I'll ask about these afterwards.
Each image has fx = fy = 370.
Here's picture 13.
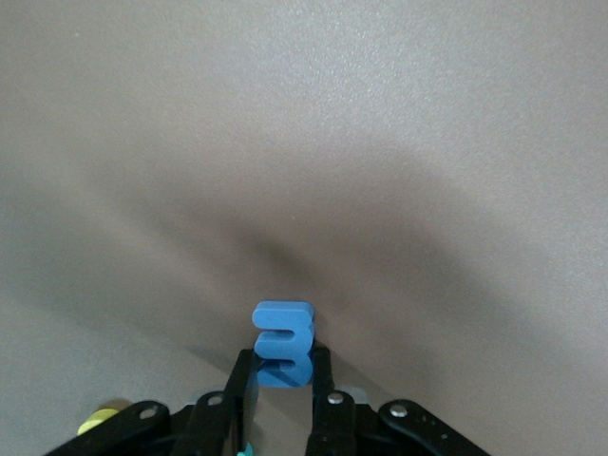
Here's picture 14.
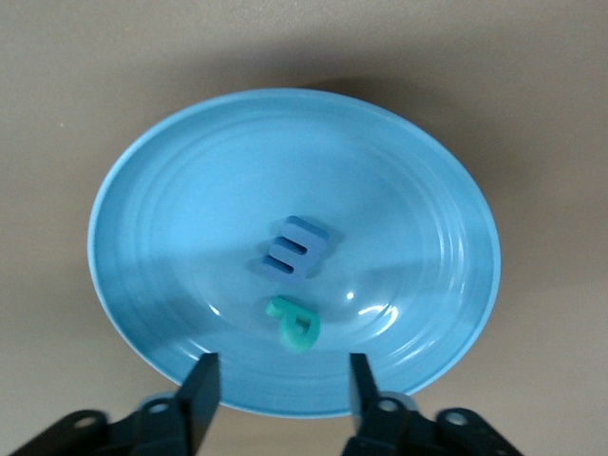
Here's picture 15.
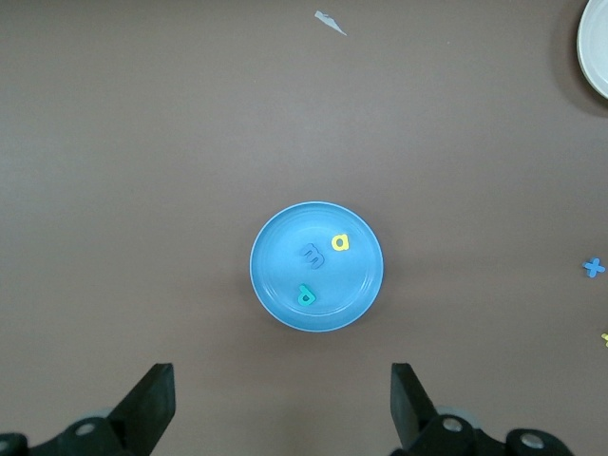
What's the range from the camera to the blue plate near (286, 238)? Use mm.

562

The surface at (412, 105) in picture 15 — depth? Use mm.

537

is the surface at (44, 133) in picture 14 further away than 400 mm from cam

No

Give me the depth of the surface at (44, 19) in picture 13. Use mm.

136

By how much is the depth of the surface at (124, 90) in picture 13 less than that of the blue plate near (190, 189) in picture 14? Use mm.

36

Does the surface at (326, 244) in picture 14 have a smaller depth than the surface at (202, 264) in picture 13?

No

